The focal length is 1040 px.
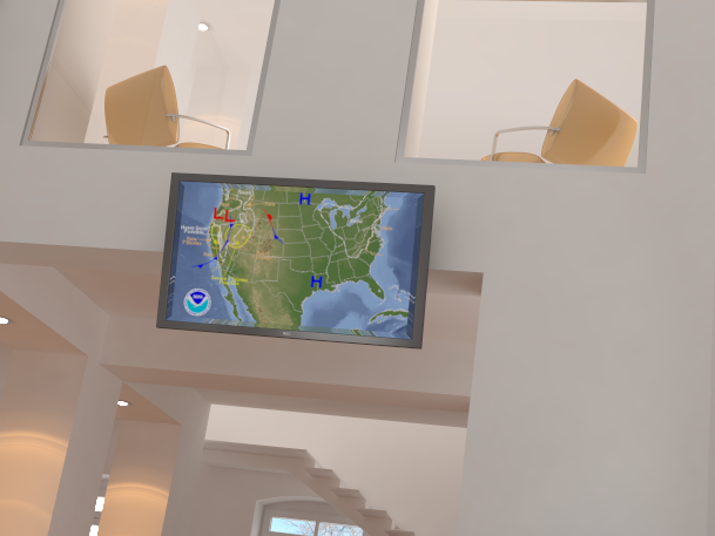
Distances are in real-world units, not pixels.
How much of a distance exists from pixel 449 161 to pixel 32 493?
4187 millimetres

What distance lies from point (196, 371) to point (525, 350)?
359 cm

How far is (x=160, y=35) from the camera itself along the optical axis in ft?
20.4

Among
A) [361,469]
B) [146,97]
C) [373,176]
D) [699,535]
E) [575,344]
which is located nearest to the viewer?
[699,535]

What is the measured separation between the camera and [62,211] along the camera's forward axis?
19.2 ft

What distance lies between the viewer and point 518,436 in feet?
16.2

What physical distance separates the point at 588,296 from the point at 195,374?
3851mm

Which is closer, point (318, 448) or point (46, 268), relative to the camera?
point (46, 268)

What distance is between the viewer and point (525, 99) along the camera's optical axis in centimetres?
565

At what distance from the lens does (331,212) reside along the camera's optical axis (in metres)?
5.30

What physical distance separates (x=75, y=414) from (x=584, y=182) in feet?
14.4

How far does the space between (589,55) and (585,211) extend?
3.08ft

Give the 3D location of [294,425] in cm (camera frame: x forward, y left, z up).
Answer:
(1183, 72, -180)

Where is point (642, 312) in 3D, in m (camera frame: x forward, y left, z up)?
(5.07, -1.39, -0.22)

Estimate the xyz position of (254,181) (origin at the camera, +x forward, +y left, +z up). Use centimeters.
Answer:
(539, 53, 45)

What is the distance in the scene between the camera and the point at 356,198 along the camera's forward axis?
529 centimetres

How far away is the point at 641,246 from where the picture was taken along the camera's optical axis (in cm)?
519

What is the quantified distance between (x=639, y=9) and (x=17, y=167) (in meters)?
3.59

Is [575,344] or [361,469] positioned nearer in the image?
[575,344]

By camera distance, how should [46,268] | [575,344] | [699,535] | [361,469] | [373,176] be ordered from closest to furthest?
[699,535], [575,344], [373,176], [46,268], [361,469]

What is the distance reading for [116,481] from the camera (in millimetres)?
9898

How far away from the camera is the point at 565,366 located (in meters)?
5.03

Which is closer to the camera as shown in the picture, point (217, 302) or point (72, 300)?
point (217, 302)
